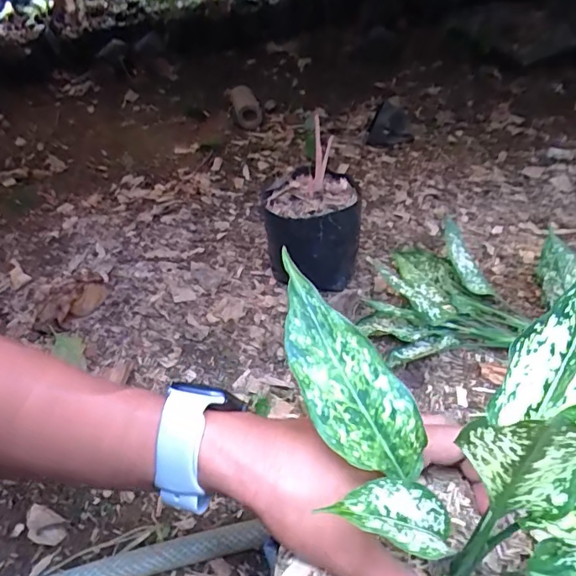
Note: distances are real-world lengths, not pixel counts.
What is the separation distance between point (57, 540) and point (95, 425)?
0.762 feet

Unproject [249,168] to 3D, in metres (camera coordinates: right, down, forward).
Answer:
(-0.072, -0.225, 0.897)

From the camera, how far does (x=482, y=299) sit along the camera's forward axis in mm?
569

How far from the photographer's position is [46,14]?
5.013 ft

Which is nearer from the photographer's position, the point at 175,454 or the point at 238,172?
the point at 175,454

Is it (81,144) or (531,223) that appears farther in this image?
(81,144)

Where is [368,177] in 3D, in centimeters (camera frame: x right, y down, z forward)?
(14.1, -19.4, 83.8)

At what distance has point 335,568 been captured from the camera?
0.238 metres

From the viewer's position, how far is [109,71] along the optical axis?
1.256m

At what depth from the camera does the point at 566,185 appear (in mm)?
778

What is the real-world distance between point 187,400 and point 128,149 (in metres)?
0.831

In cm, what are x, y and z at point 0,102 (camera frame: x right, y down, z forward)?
(-72.8, -47.1, 120.8)

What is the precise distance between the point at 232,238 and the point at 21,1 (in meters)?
2.049

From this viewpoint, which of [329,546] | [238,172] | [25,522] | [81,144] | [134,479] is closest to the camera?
[329,546]

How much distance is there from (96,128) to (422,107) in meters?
0.727

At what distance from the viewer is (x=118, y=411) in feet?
0.875

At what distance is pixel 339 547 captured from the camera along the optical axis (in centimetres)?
23.2

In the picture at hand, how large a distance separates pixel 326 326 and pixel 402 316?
30.3 centimetres

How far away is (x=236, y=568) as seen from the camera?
0.392 metres

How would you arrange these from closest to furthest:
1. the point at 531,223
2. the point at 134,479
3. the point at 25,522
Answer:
the point at 134,479 < the point at 25,522 < the point at 531,223

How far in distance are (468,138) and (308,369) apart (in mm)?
825

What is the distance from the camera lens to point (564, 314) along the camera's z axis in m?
0.193

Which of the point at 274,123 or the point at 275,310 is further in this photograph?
the point at 274,123
